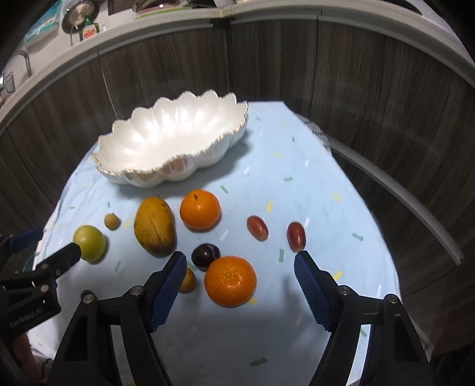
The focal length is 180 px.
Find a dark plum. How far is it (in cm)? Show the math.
Pixel: (206, 255)
Opposite edges: (194, 265), (215, 245)
Size in pixels = √((215 - 194)² + (265 - 245)²) = 29 px
Real size ≈ 2.8 cm
Distance = focal length × real size / size in pixels = 180 × 2.8 / 29 = 17.4 cm
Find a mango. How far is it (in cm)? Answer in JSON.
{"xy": [154, 225], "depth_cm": 17.8}
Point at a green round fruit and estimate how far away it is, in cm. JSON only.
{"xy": [89, 243], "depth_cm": 15.9}
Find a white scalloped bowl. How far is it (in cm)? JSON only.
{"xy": [133, 173], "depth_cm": 18.5}
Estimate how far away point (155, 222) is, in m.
0.179
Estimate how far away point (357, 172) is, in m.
0.393
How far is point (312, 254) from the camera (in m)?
0.174
